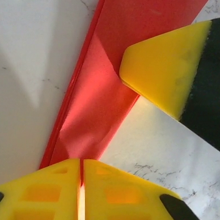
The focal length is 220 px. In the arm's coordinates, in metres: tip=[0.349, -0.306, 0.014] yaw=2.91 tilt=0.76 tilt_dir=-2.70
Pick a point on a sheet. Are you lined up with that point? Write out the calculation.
Sheet: at (103, 75)
Spot straight below the gripper: (77, 168)
Offset right in the image: about 0.012 m
Offset up in the image: about 0.041 m
Image right, in the arm's axes = (cos(yaw), sin(yaw)) = (cos(2.91), sin(2.91)) = (-0.973, 0.230)
Image up, in the arm's axes = (-sin(yaw), cos(yaw)) = (-0.230, -0.973)
Move = offset right * image right + offset up * image up = 0.012 * (-0.973, 0.230) + 0.041 * (-0.230, -0.973) = (-0.021, -0.037) m
New position = tip + move = (0.349, -0.306) + (-0.021, -0.037) = (0.328, -0.343) m
Distance to move = sqrt((-0.021)^2 + (-0.037)^2) = 0.043 m
Lined up (within 0.02 m)? 0.043 >= 0.02, so no
